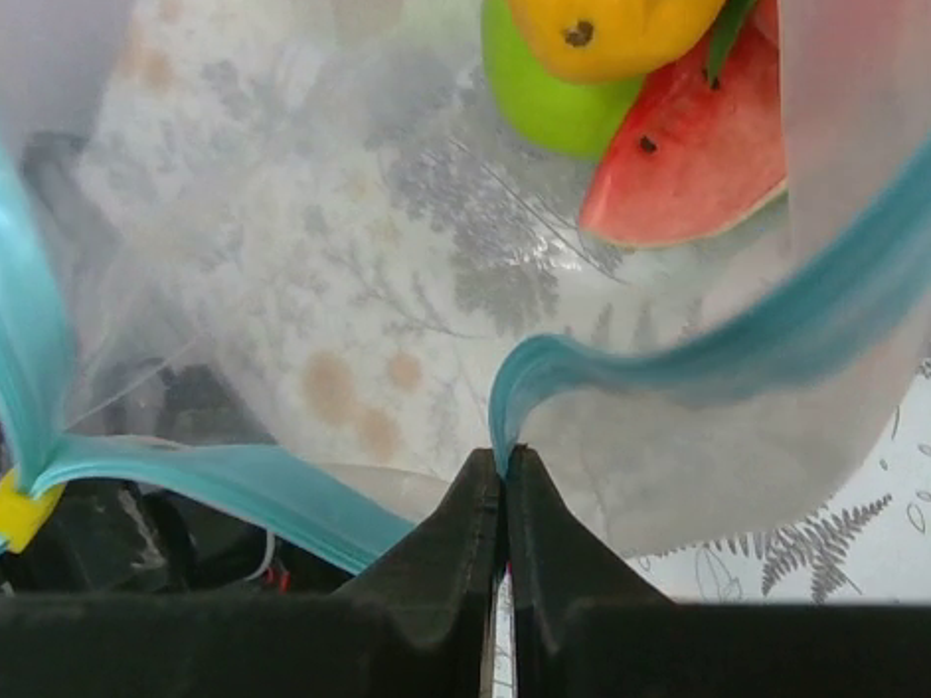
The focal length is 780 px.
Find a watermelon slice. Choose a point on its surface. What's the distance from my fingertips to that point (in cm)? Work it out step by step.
Where the fingertips would meet: pixel (505, 466), depth ≈ 14.9 cm
Watermelon slice: pixel (690, 169), depth ≈ 22.2 cm
Forward = object depth - fingertip depth = 22.2 - 14.9 = 7.3 cm
Right of the fingertips ≈ 5.2 cm
Down from the fingertips ≈ -7.6 cm
Distance = √(forward² + right² + down²) = √(7.3² + 5.2² + (-7.6)²) = 11.8 cm
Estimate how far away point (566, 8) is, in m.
0.168
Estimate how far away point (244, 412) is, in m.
0.451
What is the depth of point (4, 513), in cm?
31.8
